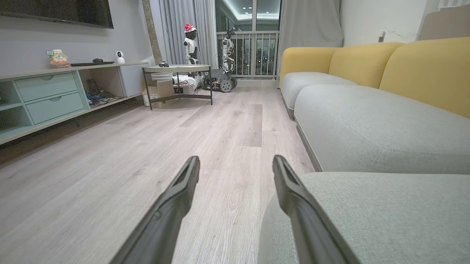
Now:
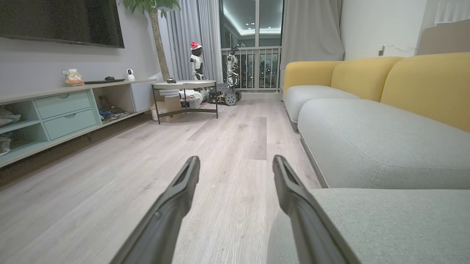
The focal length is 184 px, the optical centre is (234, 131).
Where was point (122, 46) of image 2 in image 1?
[111, 26]
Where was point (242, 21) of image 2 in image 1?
[239, 4]
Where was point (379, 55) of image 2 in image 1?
[379, 41]
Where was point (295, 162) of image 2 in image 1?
[290, 149]
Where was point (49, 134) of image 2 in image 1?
[32, 118]
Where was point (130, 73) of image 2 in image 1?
[119, 55]
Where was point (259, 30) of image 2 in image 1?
[256, 15]
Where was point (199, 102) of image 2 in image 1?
[193, 88]
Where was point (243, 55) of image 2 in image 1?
[239, 40]
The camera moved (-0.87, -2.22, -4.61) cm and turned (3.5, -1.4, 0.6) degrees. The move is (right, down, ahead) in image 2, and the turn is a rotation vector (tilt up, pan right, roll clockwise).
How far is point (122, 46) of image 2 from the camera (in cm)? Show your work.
In image 1: (111, 26)
Lens distortion: small
Without the rotation = (111, 26) rotated by (-3.5, 1.4, -0.6) degrees = (120, 43)
Disparity in y = 43 - 46 = -3 px, too small to triangulate
Estimated depth: about 217.5 cm
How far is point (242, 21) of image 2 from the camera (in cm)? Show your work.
In image 1: (239, 4)
Lens distortion: small
Without the rotation = (239, 4) rotated by (-3.5, 1.4, -0.6) degrees = (242, 20)
Disparity in y = 20 - 21 = -1 px, too small to triangulate
Estimated depth: about 363.2 cm
